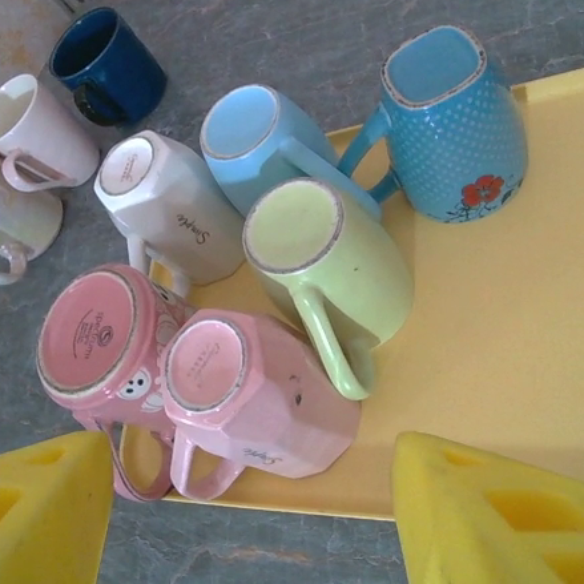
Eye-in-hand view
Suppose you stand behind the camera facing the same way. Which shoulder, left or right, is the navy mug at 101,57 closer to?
left
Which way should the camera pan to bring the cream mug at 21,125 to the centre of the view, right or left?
left
